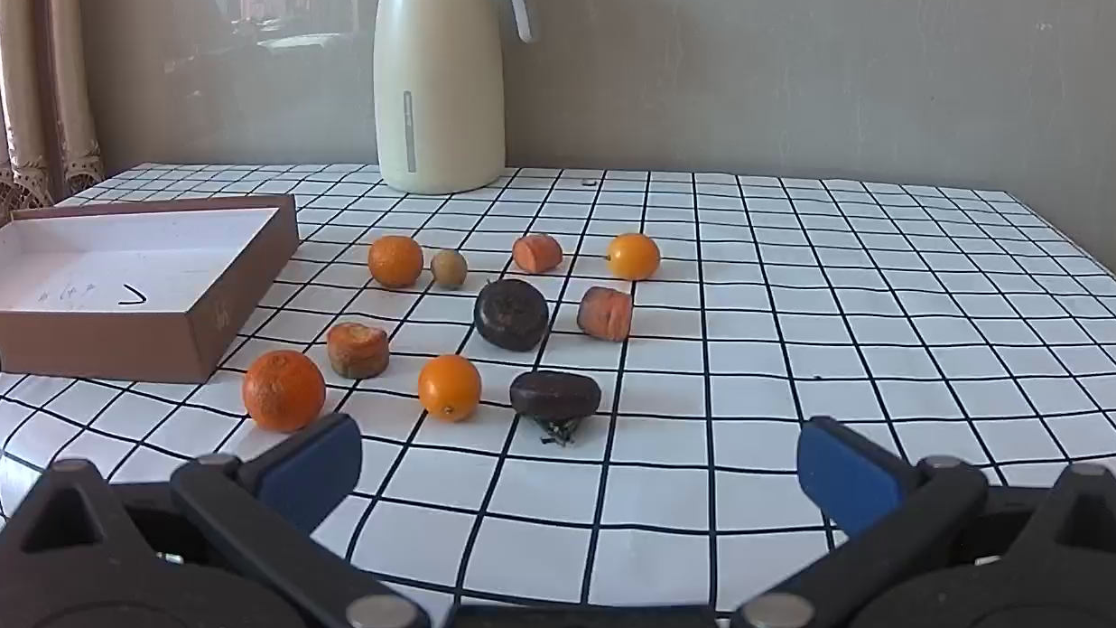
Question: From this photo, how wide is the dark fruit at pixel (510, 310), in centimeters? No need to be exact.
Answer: 4 cm.

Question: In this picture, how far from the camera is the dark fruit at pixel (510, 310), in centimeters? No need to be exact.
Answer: 38 cm.

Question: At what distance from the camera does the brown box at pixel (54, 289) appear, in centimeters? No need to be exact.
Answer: 43 cm.

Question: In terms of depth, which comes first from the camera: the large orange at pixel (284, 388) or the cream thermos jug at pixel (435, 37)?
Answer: The large orange.

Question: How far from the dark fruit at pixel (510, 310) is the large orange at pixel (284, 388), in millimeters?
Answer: 135 mm.

